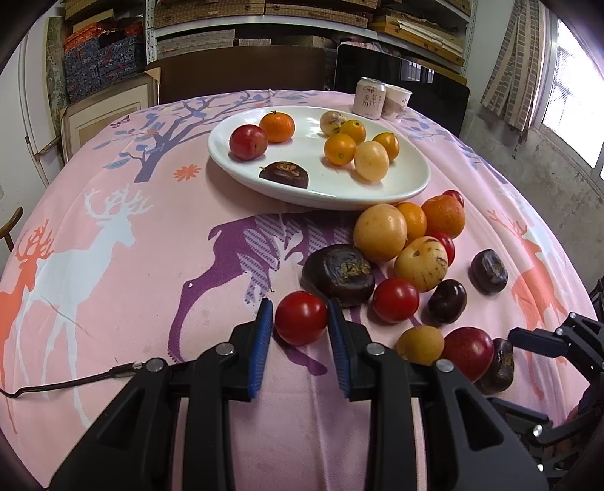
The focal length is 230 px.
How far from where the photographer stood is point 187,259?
0.159 m

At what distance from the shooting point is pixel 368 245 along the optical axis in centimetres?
15.5

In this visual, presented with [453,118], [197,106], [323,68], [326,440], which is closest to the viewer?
[326,440]

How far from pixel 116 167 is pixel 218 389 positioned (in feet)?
1.102

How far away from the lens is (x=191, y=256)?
16.1 centimetres

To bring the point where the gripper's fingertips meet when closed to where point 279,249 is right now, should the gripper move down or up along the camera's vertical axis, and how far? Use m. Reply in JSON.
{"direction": "up", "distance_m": 0.035}

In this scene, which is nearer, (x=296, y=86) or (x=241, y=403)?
(x=241, y=403)

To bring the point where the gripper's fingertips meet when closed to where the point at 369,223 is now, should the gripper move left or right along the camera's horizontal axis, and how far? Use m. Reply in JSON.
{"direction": "right", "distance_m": 0.050}

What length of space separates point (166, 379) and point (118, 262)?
136mm

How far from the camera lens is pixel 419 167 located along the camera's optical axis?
0.233m

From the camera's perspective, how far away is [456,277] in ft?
0.554

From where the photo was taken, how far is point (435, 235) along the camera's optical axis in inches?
6.52

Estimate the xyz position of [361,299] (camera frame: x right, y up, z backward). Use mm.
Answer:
(39, -31, -138)

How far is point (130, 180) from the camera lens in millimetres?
220

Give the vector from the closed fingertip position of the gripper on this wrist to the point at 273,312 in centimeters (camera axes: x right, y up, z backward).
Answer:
(-1.5, -0.4, -0.8)

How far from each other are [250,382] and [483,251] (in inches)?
8.48

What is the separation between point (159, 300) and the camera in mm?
134

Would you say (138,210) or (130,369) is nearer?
(130,369)

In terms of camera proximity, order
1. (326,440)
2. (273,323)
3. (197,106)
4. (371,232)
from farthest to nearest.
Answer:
(197,106) → (371,232) → (273,323) → (326,440)

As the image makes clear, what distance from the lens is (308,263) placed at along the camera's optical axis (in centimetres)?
14.7

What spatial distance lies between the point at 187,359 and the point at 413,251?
16.2 centimetres

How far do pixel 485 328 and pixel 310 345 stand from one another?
146 mm

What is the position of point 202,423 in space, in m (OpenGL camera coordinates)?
(-0.025, -0.046, -0.045)

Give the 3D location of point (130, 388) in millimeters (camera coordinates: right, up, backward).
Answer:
(-55, -46, -51)

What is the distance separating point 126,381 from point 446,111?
1.738 m

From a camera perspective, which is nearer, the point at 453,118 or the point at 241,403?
the point at 241,403

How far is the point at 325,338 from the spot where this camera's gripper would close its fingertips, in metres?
0.025
